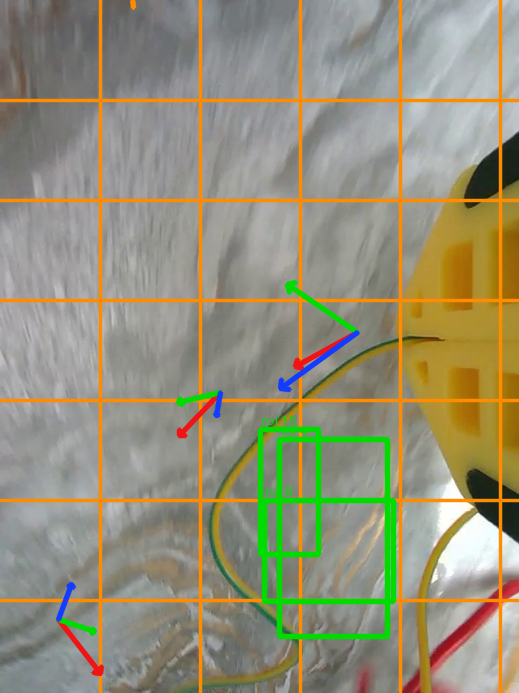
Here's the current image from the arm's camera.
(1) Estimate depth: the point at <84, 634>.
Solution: 105 millimeters
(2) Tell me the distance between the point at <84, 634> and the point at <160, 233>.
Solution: 104 millimeters
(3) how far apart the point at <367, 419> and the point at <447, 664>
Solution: 67 millimeters
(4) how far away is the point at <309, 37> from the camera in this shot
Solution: 119 millimeters
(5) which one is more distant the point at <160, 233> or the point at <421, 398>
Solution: The point at <160, 233>
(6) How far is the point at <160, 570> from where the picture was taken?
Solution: 107 millimeters
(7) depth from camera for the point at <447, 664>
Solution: 110 millimeters
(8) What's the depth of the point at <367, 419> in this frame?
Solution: 113 millimeters
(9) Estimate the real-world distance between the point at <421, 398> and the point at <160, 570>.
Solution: 78 millimeters
